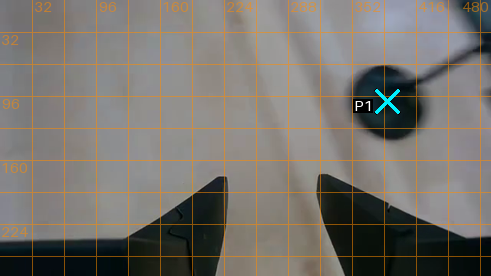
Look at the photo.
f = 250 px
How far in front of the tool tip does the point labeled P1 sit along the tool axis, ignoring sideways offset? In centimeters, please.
In the gripper's forward direction, the gap from the tips to the point labeled P1 measures 13.4 cm.
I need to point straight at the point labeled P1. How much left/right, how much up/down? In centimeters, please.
The planar move that aligns the end effector with the point labeled P1 is 12.1 cm to the right and 1.1 cm up.
